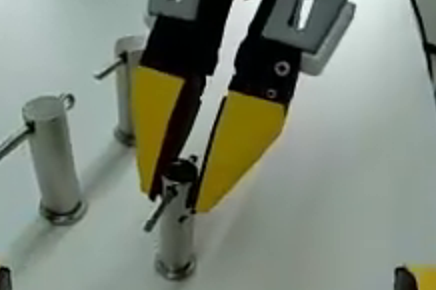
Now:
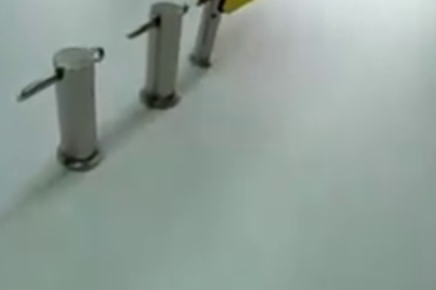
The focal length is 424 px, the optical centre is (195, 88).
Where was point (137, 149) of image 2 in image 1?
[119, 193]
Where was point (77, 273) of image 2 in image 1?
out of view
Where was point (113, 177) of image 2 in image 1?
[98, 225]
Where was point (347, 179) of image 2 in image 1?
[339, 191]
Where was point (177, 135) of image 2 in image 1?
hidden
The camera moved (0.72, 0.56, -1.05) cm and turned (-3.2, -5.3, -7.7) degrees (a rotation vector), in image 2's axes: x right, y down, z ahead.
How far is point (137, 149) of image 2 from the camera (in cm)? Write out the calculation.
Same point in image 1: (119, 193)
Lens distortion: small
Without the rotation = (119, 193) rotated by (3.2, 5.3, 7.7) degrees = (148, 159)
Parallax in x = 148 - 137 = 11 px
Pixels from centre = 148 - 195 = -47 px
Depth = (focal length * move right - pixels from centre * move ahead) / parallax = (424 * 0.72 - (-47) * (-1.05)) / 11 = (305.28 - 49.35) / 11 = 255.93 / 11 = 23.3 cm
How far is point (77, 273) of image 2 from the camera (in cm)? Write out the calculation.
Same point in image 1: out of view, so can't triangulate
Depth by eye: about 17.1 cm
